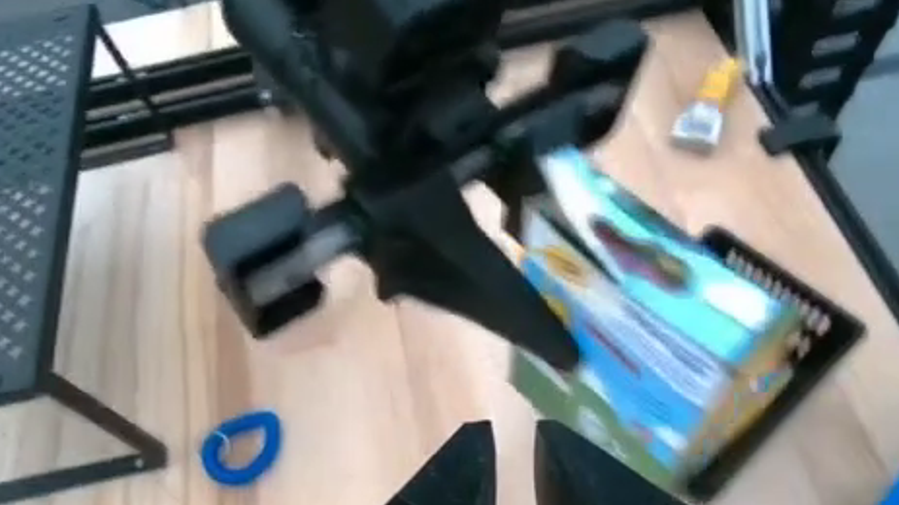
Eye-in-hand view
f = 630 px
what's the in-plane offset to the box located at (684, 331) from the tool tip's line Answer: 1.8in right and 0.2in up
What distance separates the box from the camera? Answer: 6.2in
